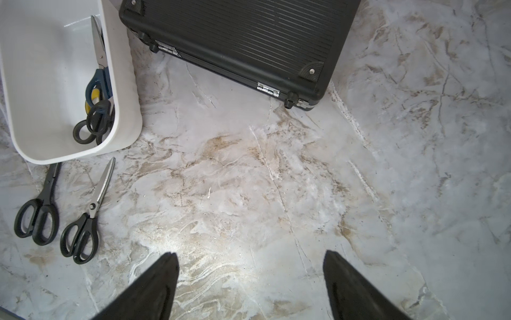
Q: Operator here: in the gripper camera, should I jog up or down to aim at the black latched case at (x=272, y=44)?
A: up
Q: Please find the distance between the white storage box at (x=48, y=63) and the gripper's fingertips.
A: 43 centimeters
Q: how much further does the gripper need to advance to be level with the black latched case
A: 20 centimeters
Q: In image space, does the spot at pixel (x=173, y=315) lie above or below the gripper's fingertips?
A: below
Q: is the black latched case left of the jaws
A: no
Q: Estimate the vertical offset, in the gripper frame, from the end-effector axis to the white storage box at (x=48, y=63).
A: 9 centimeters up
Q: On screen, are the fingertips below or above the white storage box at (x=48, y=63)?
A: below
